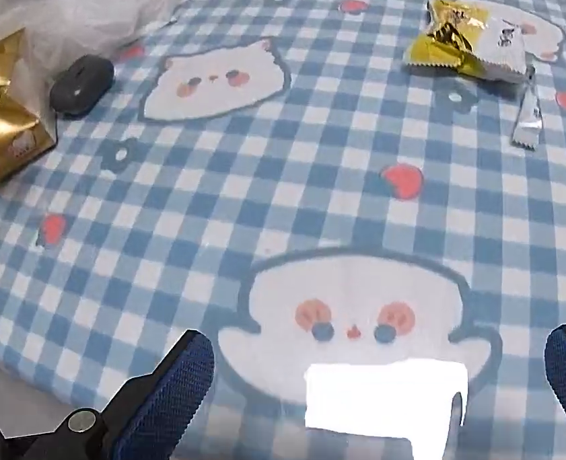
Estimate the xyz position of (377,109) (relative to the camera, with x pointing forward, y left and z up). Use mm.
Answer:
(238, -56, 73)

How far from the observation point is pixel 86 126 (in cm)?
27.4

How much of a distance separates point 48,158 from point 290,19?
0.703 ft

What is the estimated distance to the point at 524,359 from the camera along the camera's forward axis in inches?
6.02

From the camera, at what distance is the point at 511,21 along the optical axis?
276 mm

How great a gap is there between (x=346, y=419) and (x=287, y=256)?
8.0 centimetres

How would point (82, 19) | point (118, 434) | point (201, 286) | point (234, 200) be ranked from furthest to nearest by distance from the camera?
point (82, 19) > point (234, 200) > point (201, 286) > point (118, 434)

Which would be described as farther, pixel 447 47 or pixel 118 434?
pixel 447 47

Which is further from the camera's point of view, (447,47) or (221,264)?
(447,47)

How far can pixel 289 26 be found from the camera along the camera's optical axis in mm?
298

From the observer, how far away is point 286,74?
26.6 cm

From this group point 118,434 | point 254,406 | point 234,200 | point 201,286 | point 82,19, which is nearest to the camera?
point 118,434

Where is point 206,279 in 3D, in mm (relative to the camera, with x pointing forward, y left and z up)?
(199, 38, -24)

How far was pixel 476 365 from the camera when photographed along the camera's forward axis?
15.6cm

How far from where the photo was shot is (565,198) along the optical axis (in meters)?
0.188

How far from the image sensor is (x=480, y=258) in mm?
180

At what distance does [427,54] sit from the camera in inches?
9.37

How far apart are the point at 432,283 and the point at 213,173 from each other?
0.132 m

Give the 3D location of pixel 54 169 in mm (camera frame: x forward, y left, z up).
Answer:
(258, 163, 40)

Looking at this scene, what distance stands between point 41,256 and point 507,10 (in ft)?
1.321

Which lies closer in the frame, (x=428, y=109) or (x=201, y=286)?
(x=201, y=286)

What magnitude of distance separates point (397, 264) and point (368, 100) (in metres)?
0.112

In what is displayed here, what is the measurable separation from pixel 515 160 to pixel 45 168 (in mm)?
308
